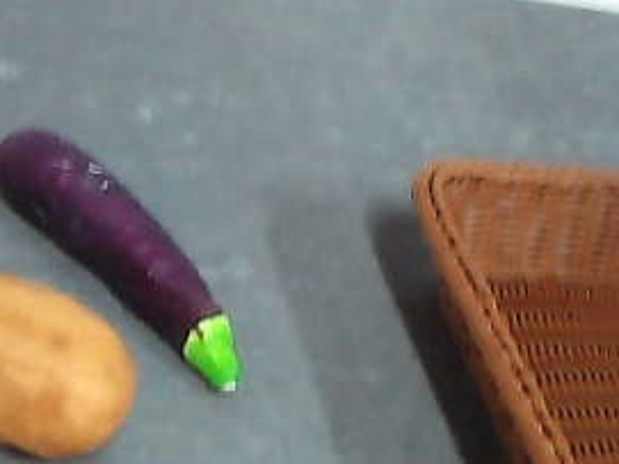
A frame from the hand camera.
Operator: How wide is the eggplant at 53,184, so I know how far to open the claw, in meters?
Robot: 0.036 meters
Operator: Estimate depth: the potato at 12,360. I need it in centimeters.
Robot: 37.0 centimeters
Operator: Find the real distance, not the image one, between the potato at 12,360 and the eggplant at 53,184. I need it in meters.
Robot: 0.128 meters
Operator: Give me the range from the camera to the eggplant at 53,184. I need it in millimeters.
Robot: 472 millimeters
